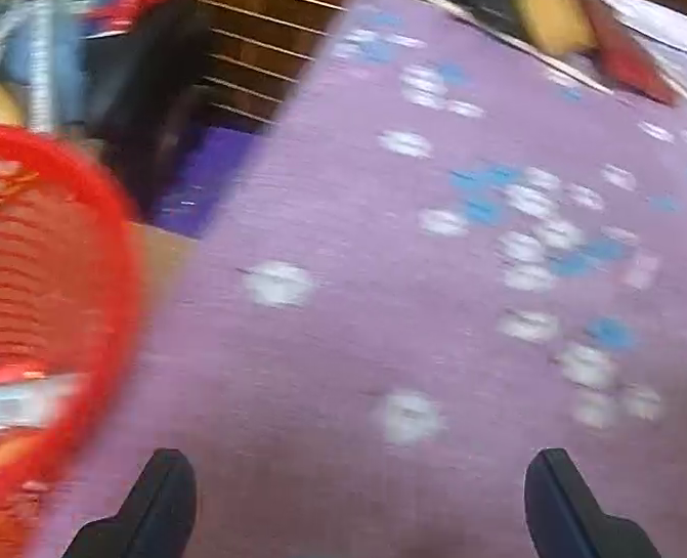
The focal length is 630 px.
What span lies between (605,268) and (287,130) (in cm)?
20.0

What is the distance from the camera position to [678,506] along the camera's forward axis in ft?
0.767

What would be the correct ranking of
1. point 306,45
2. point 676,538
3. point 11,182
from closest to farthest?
point 676,538 < point 11,182 < point 306,45

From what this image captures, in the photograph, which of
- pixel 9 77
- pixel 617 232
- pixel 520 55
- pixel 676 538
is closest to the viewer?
pixel 676 538

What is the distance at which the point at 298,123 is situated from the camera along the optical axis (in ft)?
1.213

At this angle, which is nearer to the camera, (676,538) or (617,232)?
(676,538)

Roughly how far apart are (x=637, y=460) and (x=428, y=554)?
10.9cm

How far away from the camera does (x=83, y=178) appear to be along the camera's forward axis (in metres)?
0.259

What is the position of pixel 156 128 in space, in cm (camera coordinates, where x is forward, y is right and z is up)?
(97.1, -30.4, 24.4)

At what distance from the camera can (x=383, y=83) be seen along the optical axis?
1.356 ft

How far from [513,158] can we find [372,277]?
153 mm

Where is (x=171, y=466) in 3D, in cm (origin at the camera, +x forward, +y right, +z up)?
(10.8, -3.1, -3.4)

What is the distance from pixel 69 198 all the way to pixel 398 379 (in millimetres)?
169

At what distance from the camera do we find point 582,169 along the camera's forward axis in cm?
39.3

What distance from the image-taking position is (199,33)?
1013mm

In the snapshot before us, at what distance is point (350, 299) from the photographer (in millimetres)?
283

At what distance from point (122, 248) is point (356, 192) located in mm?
138

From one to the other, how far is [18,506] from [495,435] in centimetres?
18.4

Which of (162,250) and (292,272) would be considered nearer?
(292,272)

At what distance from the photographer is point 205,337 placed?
0.256 m

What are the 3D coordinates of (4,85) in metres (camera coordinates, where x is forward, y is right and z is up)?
(0.767, -0.478, 0.275)

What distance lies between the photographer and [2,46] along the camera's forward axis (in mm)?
791
